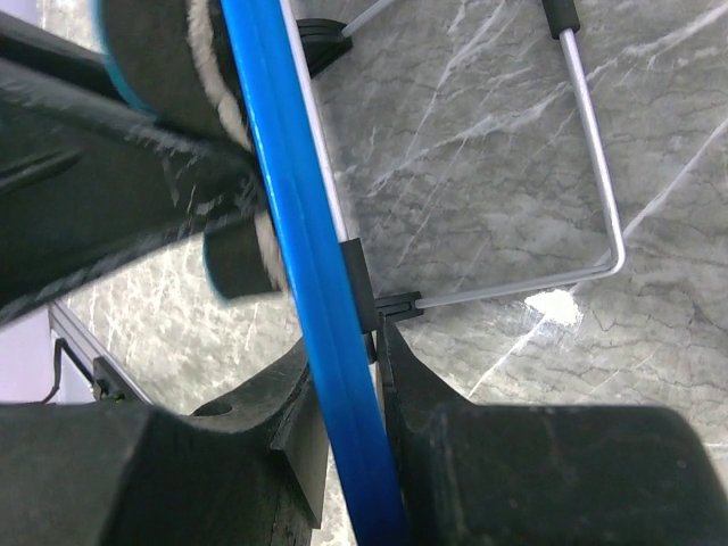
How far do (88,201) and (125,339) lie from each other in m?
0.504

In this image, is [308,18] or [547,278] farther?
[308,18]

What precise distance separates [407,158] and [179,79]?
0.161 m

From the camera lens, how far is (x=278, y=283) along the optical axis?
10.2cm

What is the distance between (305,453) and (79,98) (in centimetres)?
7.7

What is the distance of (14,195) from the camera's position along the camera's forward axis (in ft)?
0.280

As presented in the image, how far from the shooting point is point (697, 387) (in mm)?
163

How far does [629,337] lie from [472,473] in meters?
0.173

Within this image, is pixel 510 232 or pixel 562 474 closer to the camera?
pixel 562 474

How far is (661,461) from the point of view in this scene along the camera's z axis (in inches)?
1.22

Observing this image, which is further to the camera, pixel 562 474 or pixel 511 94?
pixel 511 94

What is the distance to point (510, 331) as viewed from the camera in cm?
20.8

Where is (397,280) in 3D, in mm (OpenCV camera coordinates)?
(13, 5, 246)

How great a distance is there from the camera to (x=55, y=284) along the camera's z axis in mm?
93

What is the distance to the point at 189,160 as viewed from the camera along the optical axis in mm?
88

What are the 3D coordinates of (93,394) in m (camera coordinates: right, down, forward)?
(-0.367, 0.162, 0.581)

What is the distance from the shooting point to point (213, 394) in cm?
40.5
